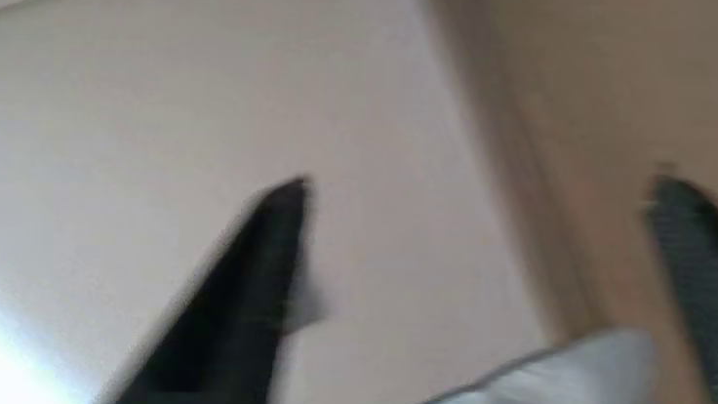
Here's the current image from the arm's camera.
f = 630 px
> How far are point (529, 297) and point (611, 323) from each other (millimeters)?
98 mm.
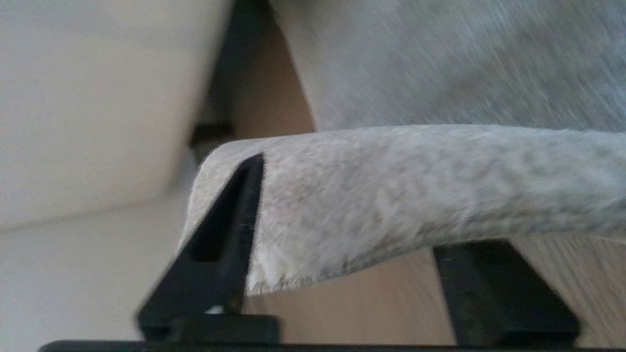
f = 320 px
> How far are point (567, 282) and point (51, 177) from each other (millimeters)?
556 mm.
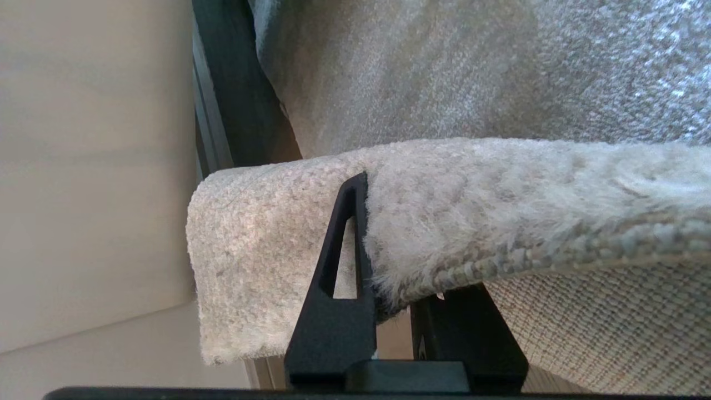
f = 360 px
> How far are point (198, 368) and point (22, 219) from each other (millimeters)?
471 mm.
